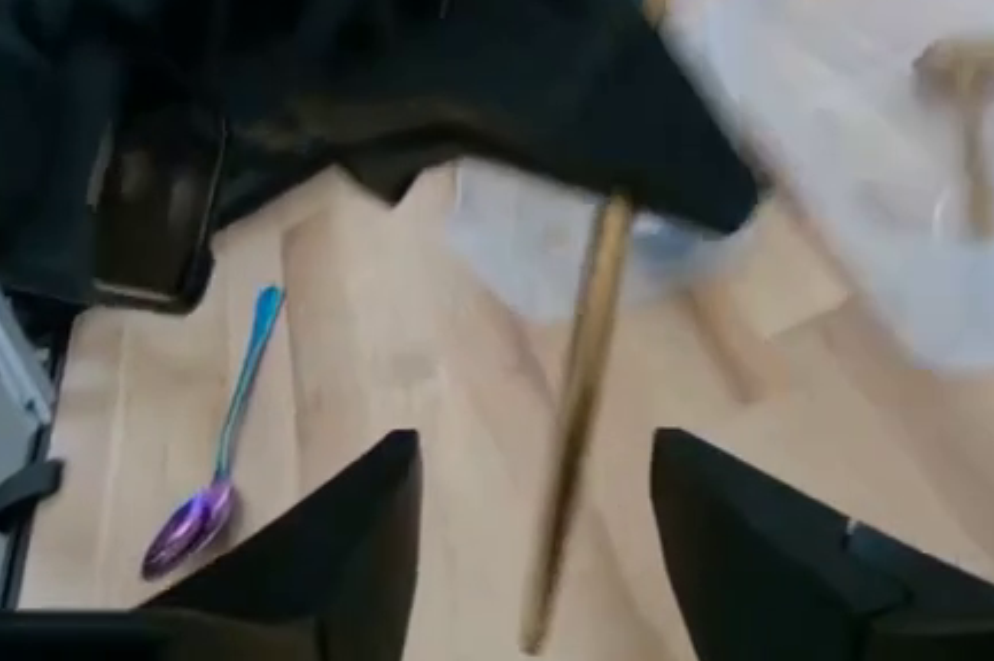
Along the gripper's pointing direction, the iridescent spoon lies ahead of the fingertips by 23.3 cm.
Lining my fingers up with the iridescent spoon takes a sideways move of 14.9 cm left.
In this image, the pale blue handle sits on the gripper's left.
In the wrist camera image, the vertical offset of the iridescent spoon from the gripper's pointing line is 17.0 cm down.
